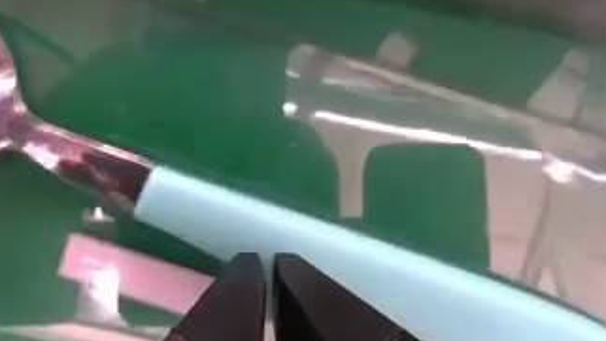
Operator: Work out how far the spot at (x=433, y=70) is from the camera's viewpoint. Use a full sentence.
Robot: Looking through the camera, the spot at (x=433, y=70) is about 13.1cm away.
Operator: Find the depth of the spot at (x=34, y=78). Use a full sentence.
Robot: The spot at (x=34, y=78) sits 11.8cm from the camera.
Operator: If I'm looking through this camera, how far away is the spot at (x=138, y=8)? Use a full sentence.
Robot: The distance from the camera to the spot at (x=138, y=8) is 12.0cm.
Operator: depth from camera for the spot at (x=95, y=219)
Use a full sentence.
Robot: The spot at (x=95, y=219) sits 12.3cm from the camera.
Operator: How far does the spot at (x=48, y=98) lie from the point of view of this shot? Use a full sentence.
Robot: Relative to the camera, the spot at (x=48, y=98) sits at a depth of 11.9cm.
